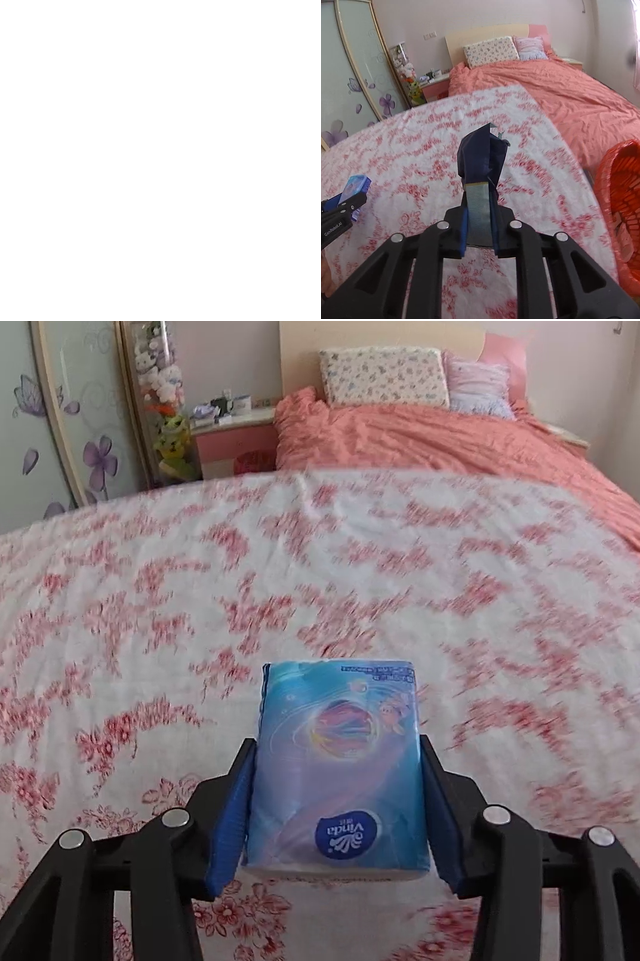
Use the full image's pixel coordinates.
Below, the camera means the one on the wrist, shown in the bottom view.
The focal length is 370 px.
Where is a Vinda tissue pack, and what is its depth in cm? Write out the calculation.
Position in the image: (337, 761)
Opposite edges: (253, 769), (421, 769)
Apparent size = 421 - 253 = 168 px
Actual size ~ 4.9 cm
Distance = focal length * actual size / apparent size = 370 * 4.9 / 168 = 10.8 cm
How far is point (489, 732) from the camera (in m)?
0.16
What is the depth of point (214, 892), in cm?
6.1
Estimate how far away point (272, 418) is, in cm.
151.3
